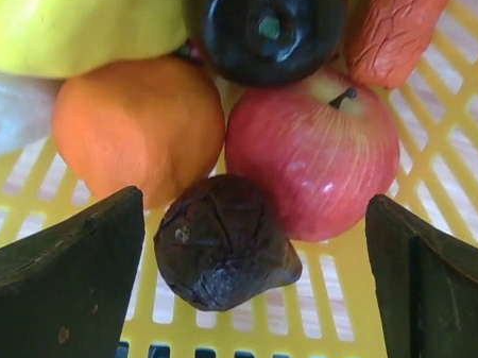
> Give the pixel coordinates of an orange.
<136, 126>
> Give the pixel coordinates of a dark plum.
<267, 5>
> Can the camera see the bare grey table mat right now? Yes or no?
no
